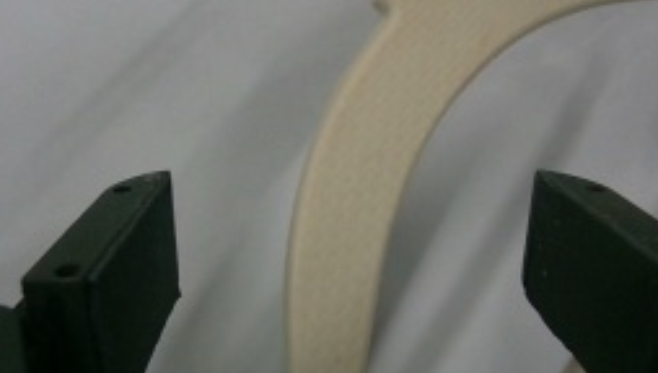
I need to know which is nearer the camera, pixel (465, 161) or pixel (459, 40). Pixel (459, 40).
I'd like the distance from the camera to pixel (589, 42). 18.5 cm.
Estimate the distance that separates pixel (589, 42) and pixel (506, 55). 3.2 cm.
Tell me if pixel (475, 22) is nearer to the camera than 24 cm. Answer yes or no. Yes.
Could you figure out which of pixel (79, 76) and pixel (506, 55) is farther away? Pixel (506, 55).
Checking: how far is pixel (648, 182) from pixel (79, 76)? 16.0 cm.
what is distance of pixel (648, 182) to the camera 16.3 cm.
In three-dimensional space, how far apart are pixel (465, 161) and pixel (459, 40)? 5.9 cm.
